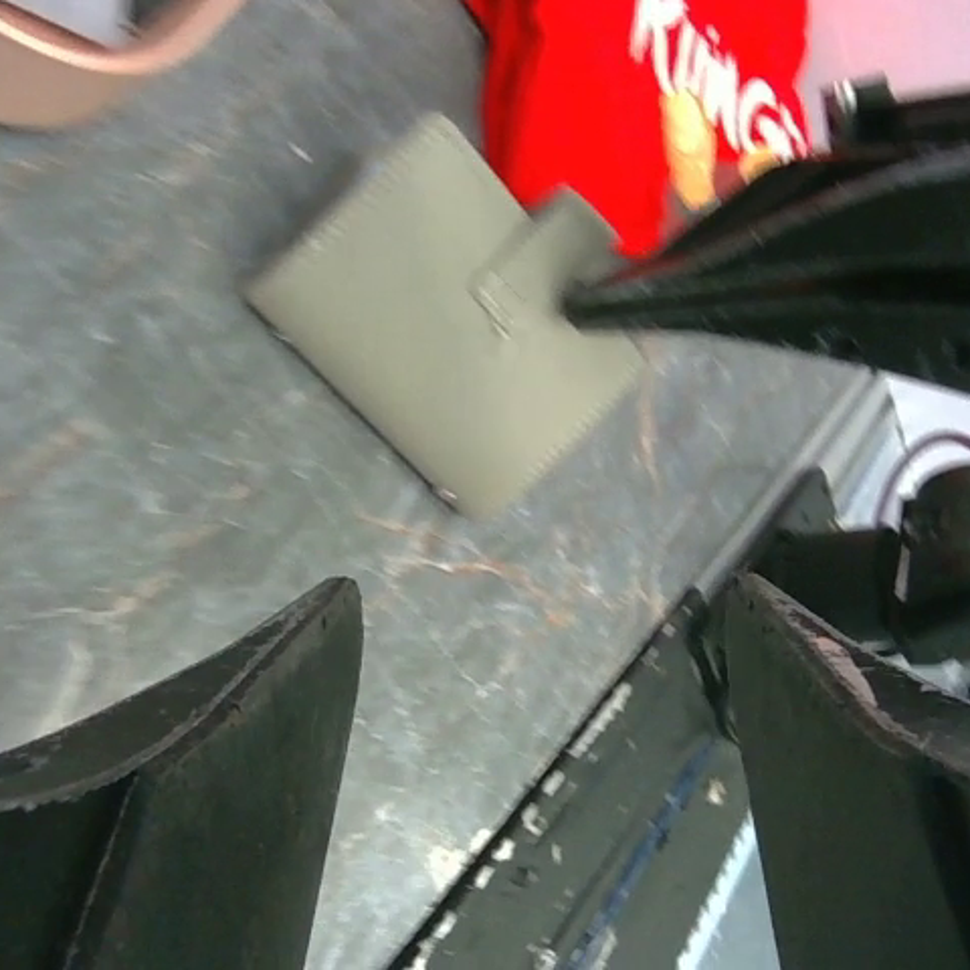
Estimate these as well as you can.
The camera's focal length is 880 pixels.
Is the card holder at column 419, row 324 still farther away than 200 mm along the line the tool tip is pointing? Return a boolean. False
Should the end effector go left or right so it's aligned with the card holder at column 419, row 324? Should be left.
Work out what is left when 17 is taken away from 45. Taking 17 away from 45 leaves 28.
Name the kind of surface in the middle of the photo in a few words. A grey, marble-patterned surface
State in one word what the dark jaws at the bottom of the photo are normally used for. Gripping
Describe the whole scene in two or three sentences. A closed greyish-green wallet-like case with a strap lies on a mottled grey surface, with dark gripper fingers at the bottom of the view. A bright red item with white lettering is at the top, and another dark, pointed gripper reaches in from the right. Part of a pinkish-tan rimmed object shows in the top left corner.
